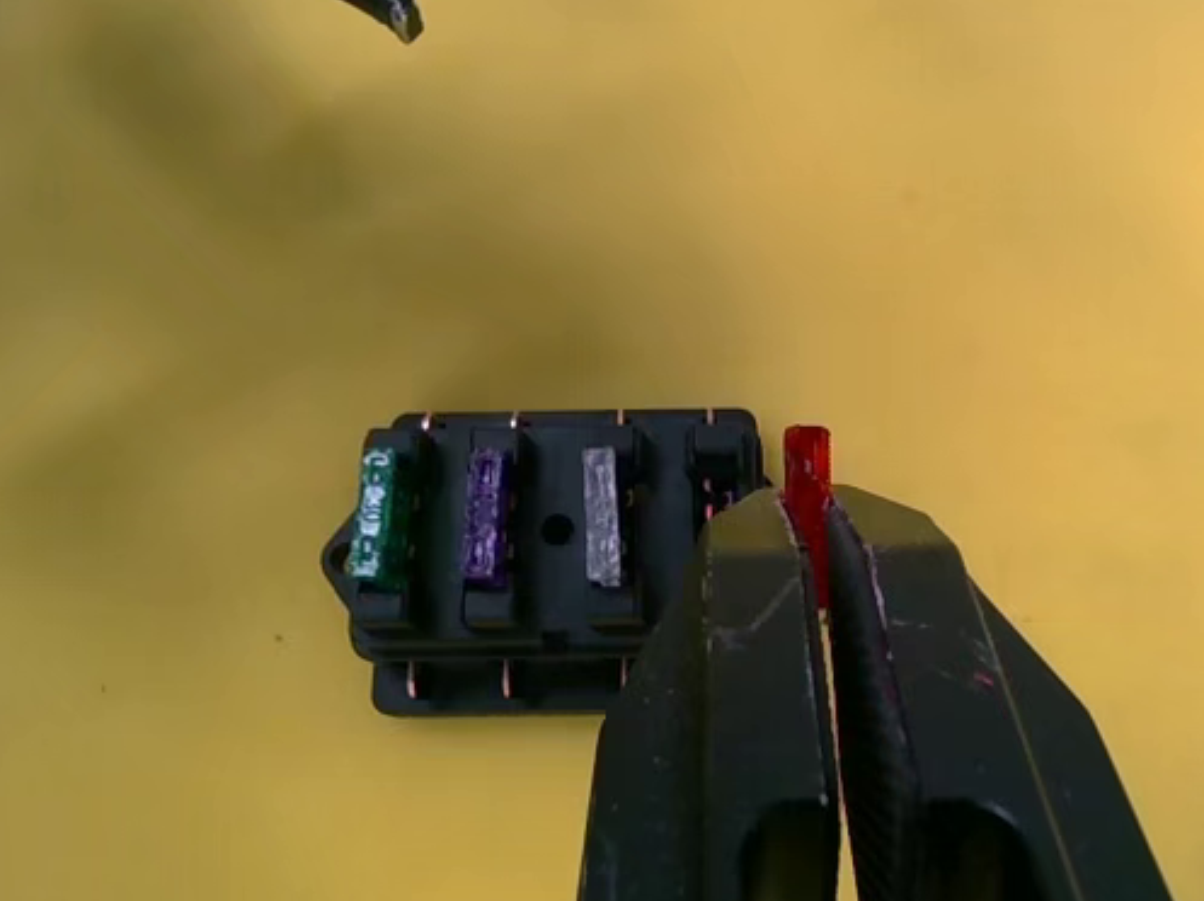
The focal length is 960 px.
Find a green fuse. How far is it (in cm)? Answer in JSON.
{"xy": [379, 546], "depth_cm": 13.6}
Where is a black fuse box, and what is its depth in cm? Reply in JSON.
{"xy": [536, 534], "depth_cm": 14.4}
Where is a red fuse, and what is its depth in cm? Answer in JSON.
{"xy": [805, 446], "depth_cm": 10.4}
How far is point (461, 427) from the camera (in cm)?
15.1
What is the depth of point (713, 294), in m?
0.177
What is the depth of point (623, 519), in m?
0.141
